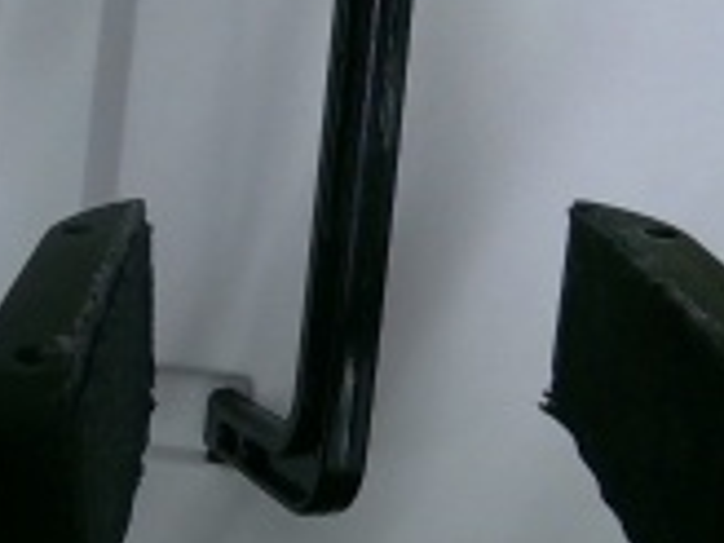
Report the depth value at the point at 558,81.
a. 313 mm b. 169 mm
b. 169 mm

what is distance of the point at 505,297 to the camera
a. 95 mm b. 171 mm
b. 171 mm

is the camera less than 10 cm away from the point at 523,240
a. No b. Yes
a. No

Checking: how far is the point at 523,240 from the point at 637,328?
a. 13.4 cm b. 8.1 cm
b. 8.1 cm

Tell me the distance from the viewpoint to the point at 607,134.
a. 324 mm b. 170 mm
b. 170 mm

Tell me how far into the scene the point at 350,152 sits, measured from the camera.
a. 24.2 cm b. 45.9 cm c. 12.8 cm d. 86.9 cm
c. 12.8 cm

